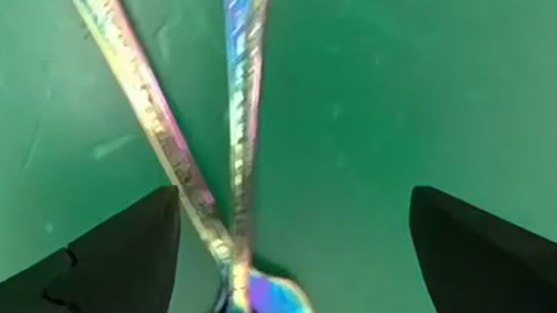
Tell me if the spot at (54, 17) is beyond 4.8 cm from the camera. yes
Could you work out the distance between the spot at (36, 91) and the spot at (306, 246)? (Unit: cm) 7.9
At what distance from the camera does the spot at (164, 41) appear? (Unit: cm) 11.7
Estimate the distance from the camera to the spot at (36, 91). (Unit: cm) 11.6
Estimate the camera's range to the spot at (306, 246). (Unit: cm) 13.1
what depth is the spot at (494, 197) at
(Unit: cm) 13.5
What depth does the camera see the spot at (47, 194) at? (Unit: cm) 12.1
